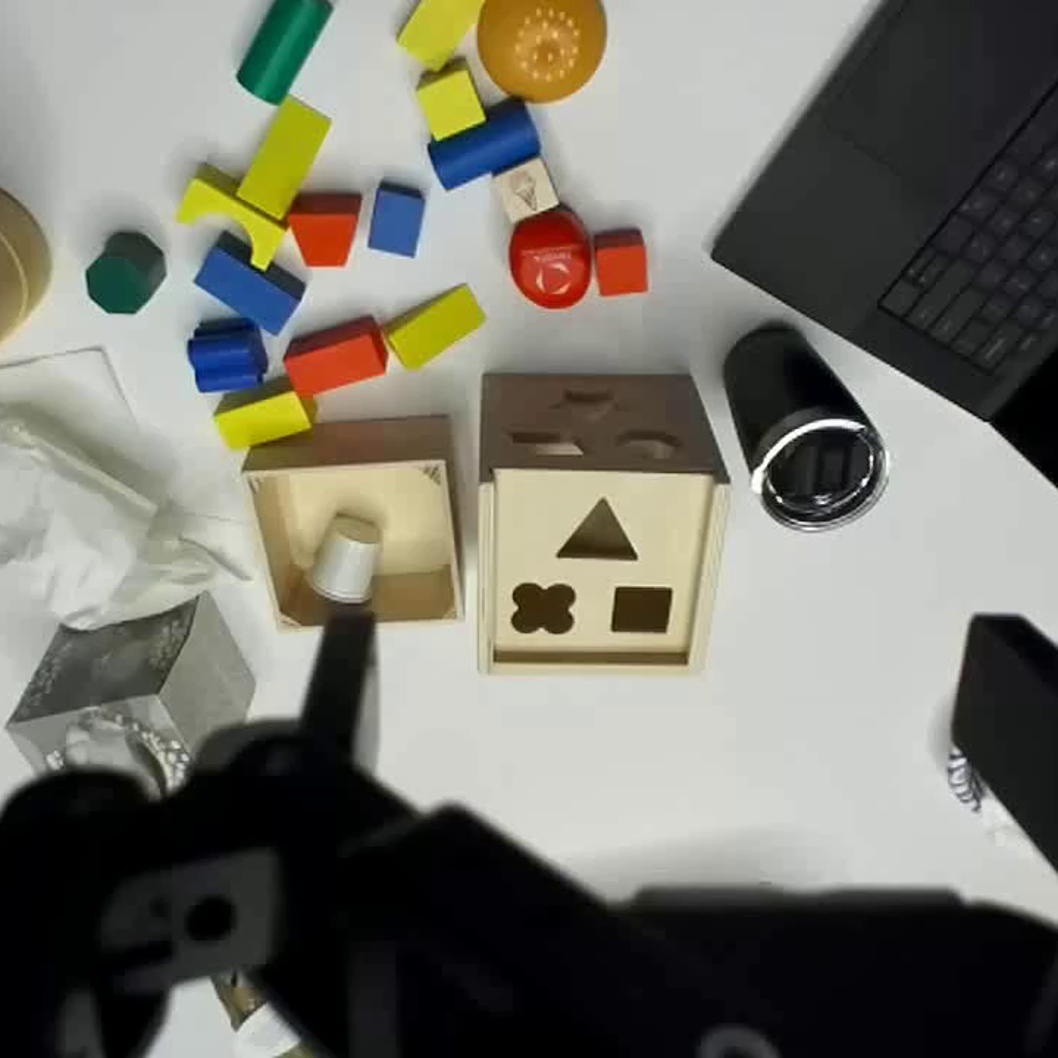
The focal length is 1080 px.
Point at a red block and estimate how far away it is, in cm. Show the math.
Location: (332, 357)
Endpoints: (287, 372), (384, 342)
Span in the image = √((384 - 287)² + (372 - 342)²) = 102 px
Physical span ≈ 6.4 cm
Depth = focal length · physical span / span in the image = 1080 · 6.4 / 102 = 67.8 cm
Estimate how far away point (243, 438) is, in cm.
71.0
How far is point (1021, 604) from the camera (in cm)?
80.5
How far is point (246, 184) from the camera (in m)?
0.625
